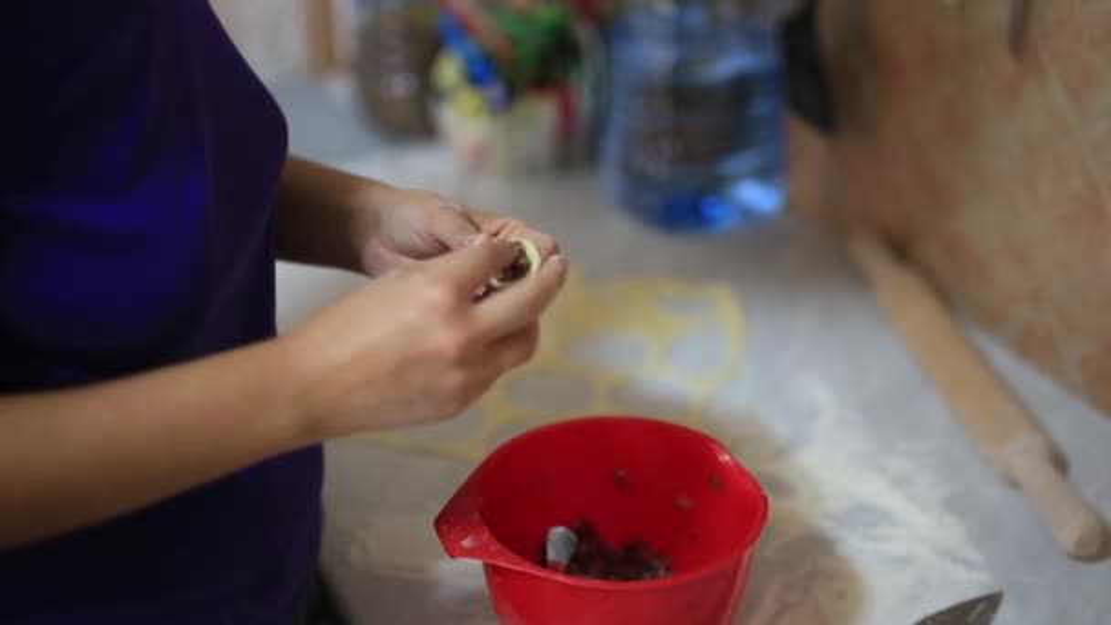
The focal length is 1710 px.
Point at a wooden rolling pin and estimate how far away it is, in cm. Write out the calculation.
Position in the image: (982, 399)
Endpoints: (857, 234), (1095, 552)
Span in pixels = sqrt((1095 - 857)^2 + (552 - 234)^2) = 397 px
True span: about 33.0 cm
Distance = focal length * true span / span in pixels = 1710 * 33.0 / 397 = 142.1 cm
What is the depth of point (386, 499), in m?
1.344
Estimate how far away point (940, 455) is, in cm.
139.8
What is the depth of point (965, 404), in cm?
142.8
